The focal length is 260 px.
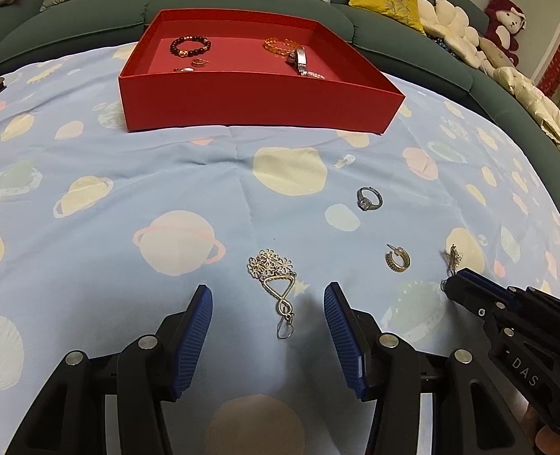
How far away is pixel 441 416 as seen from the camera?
5.4 cm

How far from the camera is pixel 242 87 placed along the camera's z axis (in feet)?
0.551

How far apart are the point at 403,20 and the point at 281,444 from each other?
1.472 metres

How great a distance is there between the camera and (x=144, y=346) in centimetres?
7.1

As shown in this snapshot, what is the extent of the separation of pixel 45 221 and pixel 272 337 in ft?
0.511

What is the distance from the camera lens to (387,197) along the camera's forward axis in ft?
0.636

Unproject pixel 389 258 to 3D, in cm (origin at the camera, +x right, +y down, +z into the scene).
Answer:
(7.2, 2.0, 16.3)

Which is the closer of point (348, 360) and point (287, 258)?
point (348, 360)

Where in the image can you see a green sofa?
(68, 25)

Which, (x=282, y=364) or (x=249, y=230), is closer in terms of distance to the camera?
(x=282, y=364)

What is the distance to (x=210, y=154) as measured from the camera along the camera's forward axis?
0.171m

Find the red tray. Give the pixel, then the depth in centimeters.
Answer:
(260,99), 18.1 centimeters

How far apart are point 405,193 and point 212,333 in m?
0.179

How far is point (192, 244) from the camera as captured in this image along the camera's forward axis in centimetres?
13.8

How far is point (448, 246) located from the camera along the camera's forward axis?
0.183 meters

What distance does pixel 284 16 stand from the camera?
30.1 cm

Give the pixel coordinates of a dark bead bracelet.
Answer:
(190,46)

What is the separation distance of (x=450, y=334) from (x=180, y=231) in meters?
0.186

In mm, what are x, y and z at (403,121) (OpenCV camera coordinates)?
(150, -127, 276)

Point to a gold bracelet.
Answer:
(281,45)

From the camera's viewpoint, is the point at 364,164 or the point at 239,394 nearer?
the point at 239,394
